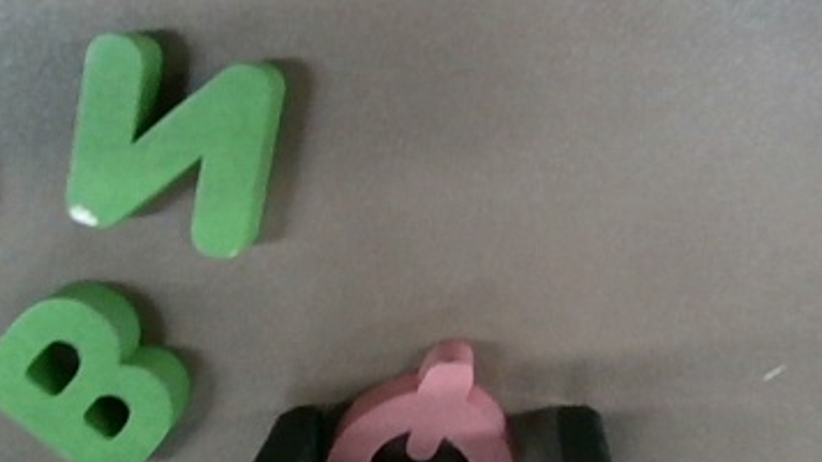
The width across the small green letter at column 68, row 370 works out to 3.1 centimetres.
